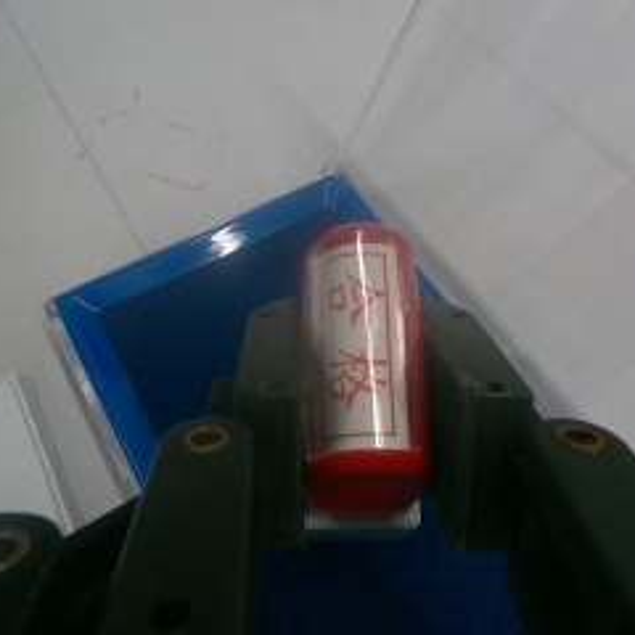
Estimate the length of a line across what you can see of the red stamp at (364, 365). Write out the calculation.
Actual size ≈ 4.7 cm
Edges: (362, 223), (368, 516)
Size in pixels = sqrt((368 - 362)^2 + (516 - 223)^2) = 293 px
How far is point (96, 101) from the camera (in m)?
0.195
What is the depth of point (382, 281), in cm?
8.8
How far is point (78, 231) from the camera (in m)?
0.169
